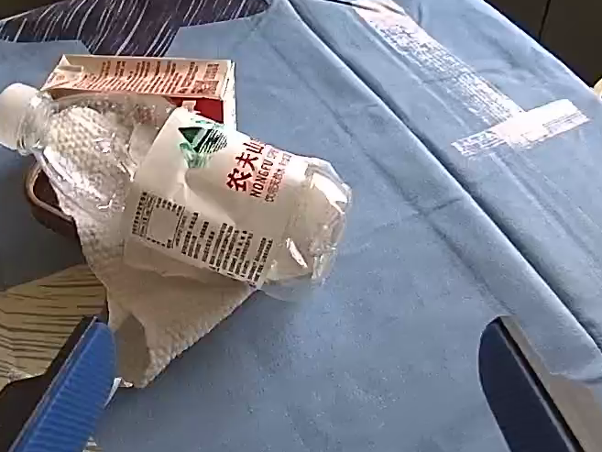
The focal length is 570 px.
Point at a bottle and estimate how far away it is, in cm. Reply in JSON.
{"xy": [196, 191], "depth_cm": 23.5}
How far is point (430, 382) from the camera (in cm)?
24.3
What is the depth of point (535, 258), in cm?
29.1
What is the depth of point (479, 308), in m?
0.270
